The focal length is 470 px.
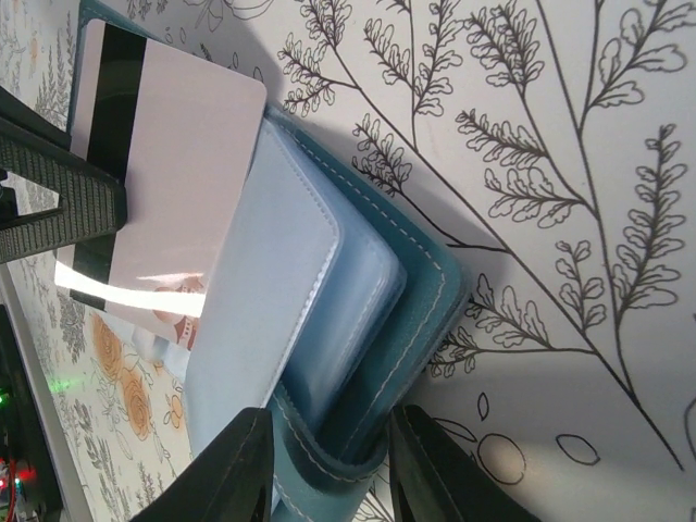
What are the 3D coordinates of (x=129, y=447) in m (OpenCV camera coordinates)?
(-0.102, 0.087, 0.213)

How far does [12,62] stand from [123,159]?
0.922 ft

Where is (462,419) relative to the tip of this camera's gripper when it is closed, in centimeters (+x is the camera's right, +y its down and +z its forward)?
(2.3, -0.5, -0.7)

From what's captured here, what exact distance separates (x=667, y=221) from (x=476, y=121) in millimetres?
33

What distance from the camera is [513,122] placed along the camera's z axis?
7.8 centimetres

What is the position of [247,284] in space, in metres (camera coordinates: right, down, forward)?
(-0.025, 0.006, 0.114)

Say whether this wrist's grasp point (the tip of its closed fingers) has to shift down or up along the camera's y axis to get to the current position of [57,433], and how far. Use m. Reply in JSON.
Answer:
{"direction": "down", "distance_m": 0.082}

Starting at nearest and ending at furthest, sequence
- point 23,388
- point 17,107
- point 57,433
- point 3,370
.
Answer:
1. point 17,107
2. point 57,433
3. point 23,388
4. point 3,370

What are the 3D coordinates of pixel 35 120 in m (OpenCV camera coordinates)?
(-0.095, -0.043, 0.137)

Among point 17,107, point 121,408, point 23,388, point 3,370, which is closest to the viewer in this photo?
point 17,107

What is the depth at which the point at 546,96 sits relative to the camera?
0.242 feet

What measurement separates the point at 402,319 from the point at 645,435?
0.040 meters

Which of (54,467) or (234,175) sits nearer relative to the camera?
(234,175)

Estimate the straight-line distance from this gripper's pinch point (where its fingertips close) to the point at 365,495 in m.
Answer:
0.023

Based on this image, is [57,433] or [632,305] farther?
[57,433]

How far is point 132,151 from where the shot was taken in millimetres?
131

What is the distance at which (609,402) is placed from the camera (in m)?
0.071

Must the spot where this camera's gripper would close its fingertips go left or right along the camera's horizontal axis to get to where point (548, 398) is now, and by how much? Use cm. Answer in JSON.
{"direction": "right", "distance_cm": 3.5}

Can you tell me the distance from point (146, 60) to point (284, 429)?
10.0cm

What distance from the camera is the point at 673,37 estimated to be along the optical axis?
62mm

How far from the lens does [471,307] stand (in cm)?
8.5

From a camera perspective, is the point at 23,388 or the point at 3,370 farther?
the point at 3,370

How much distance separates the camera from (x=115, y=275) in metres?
0.144

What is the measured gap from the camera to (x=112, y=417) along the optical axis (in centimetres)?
22.6

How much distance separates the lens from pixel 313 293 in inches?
3.54

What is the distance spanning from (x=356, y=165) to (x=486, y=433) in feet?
0.195
